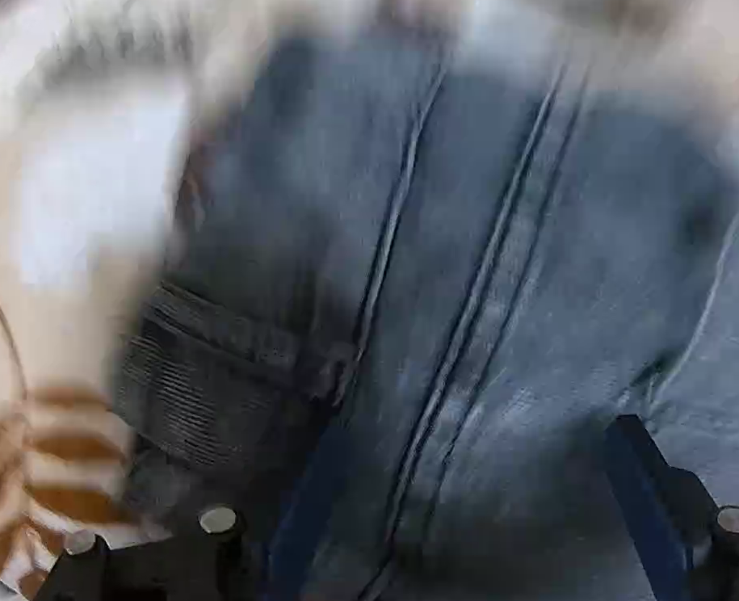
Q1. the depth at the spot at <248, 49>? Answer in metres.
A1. About 0.172 m from the camera.

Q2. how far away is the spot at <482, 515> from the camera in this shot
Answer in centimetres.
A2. Around 11.0 cm.

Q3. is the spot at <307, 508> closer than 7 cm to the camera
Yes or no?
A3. no

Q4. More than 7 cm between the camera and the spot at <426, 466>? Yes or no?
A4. yes

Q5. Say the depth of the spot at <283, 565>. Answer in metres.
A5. It's roughly 0.075 m from the lens.

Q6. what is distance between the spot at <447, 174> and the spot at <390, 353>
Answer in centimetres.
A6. 4.9 cm or so.

